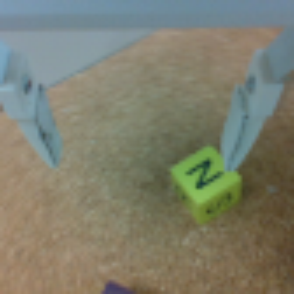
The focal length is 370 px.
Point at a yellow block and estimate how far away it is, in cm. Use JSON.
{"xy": [201, 180], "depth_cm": 24.3}
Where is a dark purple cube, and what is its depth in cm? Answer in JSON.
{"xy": [110, 285], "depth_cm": 21.3}
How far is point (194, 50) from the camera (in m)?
0.37
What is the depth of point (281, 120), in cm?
30.3
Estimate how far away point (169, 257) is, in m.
0.25
